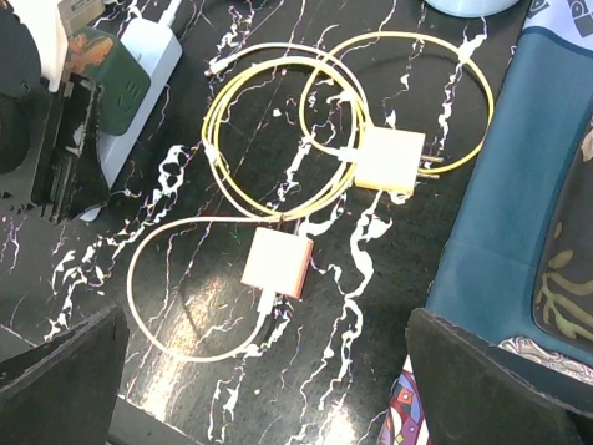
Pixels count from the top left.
Query: Does a push to the left in the image carry the pink plug at (277, 262) away from or toward the yellow plug at (389, 157)?
A) toward
B) away from
Result: B)
Query: If you pan a magnifier downward starting at the photo's top edge, which of the yellow plug at (389, 157) or the pink plug at (277, 262) does it pass over first?
A) the yellow plug
B) the pink plug
Result: A)
Query: If a horizontal line swept down the image from its top edge, which would it touch first, the pink plug at (277, 262) or the yellow plug at (389, 157)?
A) the pink plug
B) the yellow plug
Result: B)
Query: In the camera image, which one lacks the other on its right side: the pink plug at (277, 262) or the yellow plug at (389, 157)?
A) the pink plug
B) the yellow plug
Result: B)
